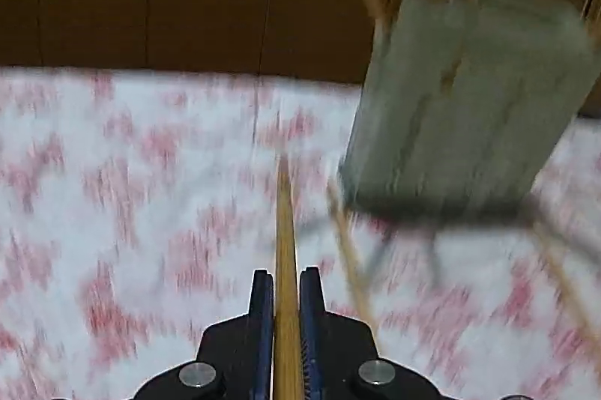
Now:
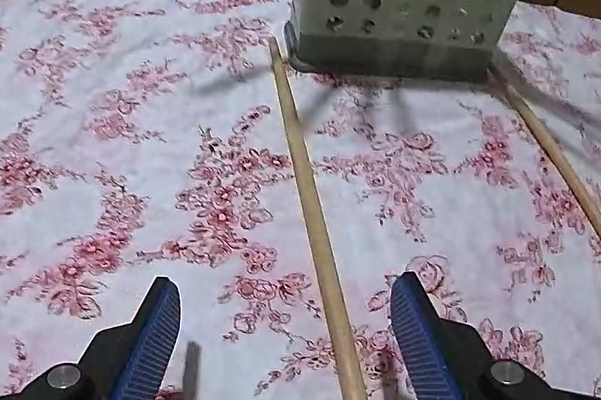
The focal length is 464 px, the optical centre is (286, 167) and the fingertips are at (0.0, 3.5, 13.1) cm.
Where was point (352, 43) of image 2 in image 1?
[407, 197]
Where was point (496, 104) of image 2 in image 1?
[524, 243]
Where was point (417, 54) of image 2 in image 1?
[460, 202]
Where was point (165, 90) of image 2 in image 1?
[235, 232]
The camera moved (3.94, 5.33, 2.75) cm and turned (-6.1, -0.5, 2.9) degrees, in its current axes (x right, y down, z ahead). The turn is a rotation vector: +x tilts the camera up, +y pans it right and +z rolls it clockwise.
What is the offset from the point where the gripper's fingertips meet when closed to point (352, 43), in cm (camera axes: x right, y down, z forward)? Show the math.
Match in image 1: (407, 197)
Lens distortion: small
Corrected for the turn = (407, 197) rotated by (6.1, 0.5, -2.9) degrees = (411, 141)
Disparity in y = 141 − 43 = 98 px
Pixels from centre = 141 − 167 = -26 px
Depth = (focal length × move down − pixels from centre × move ahead) ÷ disparity = (464 × 5.33 − (-26) × 2.75) ÷ 98 = (2473.12 − (-71.5)) ÷ 98 = 2544.62 ÷ 98 = 26.0 cm
Right of the camera ≈ 3.8 cm
Down from the camera ≈ -7.2 cm
Offset = (right, down, depth) − fingertips = (3.8, -7.2, 26.0) − (0.0, 3.5, 13.1) = (3.8, -10.7, 12.9) cm
Between the fingers? no
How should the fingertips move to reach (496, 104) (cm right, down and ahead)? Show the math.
Match in image 1: (524, 243)
Lens distortion: too large to triangulate
Estimated depth ≈ 26.3 cm
Right of the camera ≈ 12.9 cm
Down from the camera ≈ -3.9 cm
Offset = (right, down, depth) − fingertips = (12.9, -3.9, 26.3) − (0.0, 3.5, 13.1) = (12.9, -7.4, 13.2) cm
Between the fingers? no
